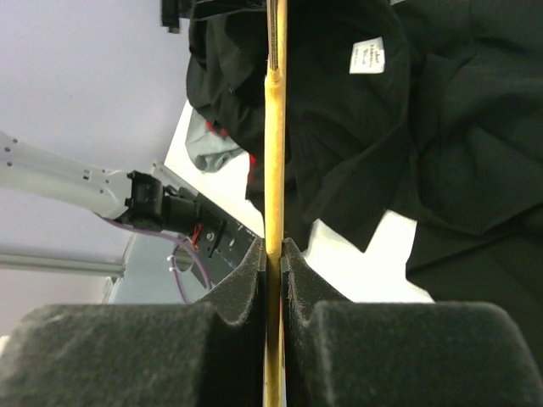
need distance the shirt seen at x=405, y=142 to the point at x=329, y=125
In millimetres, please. 83
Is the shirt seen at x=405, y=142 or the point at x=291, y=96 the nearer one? shirt seen at x=405, y=142
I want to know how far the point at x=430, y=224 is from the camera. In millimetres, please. 290
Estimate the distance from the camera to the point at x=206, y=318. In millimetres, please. 33
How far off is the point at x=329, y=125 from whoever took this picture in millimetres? 353
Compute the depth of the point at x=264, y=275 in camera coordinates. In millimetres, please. 99
